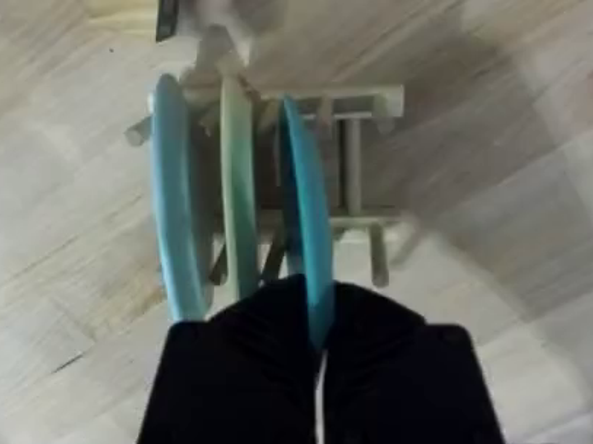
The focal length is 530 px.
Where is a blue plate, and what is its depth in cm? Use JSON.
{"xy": [175, 204], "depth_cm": 19.9}
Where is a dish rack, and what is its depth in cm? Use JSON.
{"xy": [354, 146], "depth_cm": 27.5}
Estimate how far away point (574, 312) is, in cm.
32.1
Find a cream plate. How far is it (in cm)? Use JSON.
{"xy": [235, 173], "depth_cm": 19.9}
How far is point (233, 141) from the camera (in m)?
0.20
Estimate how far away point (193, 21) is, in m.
0.26
